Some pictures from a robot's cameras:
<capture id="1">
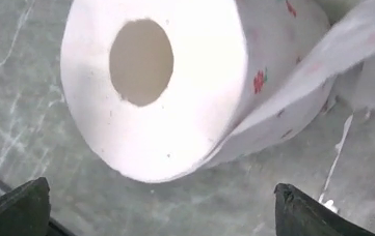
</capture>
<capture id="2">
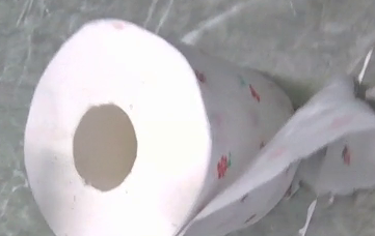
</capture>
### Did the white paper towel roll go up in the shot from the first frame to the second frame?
No.

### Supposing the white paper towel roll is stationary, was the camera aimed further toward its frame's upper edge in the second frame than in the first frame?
Yes.

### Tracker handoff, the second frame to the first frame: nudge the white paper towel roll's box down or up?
Up.

